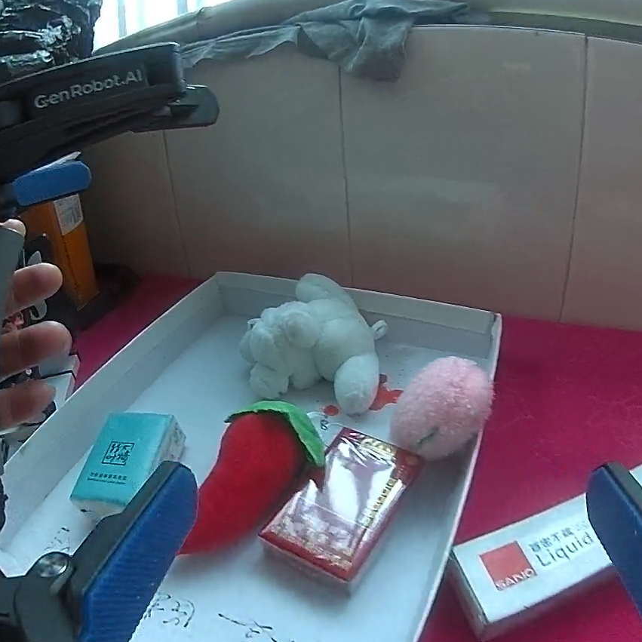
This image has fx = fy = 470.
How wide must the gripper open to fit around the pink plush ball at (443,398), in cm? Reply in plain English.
The real width of the pink plush ball at (443,398) is roughly 4.6 cm.

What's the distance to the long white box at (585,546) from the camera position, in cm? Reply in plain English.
The camera is separated from the long white box at (585,546) by 19.0 cm.

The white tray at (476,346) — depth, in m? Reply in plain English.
The white tray at (476,346) appears at a camera distance of 0.355 m.

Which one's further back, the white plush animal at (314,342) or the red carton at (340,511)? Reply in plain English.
Measured from the camera, the farther of the white plush animal at (314,342) and the red carton at (340,511) is the white plush animal.

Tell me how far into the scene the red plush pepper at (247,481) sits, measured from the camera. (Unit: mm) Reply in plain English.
In camera coordinates, the red plush pepper at (247,481) has a depth of 219 mm.

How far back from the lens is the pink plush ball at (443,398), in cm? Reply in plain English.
The distance between the lens and the pink plush ball at (443,398) is 23.0 cm.

